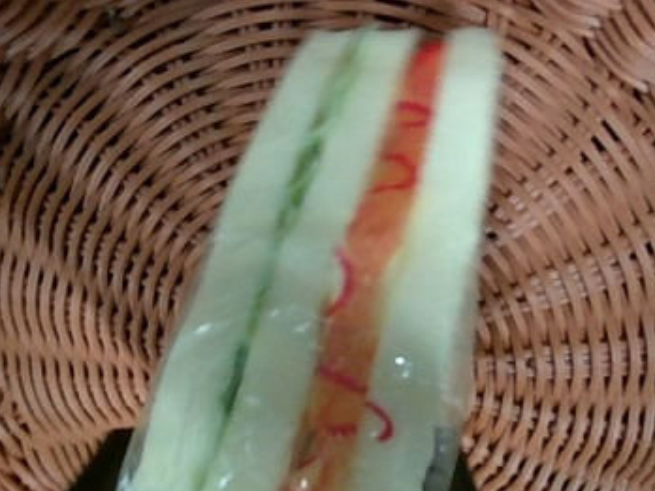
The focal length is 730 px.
<question>How far off is the surface at [89, 174] from whoever took this picture, in m? Round it.</question>
<answer>0.21</answer>
<question>Let me know the depth of the surface at [639, 4]. [m] Round it.</question>
<answer>0.15</answer>
<question>What distance separates the surface at [462, 143] from the camera, in m? Round it.</question>
<answer>0.15</answer>
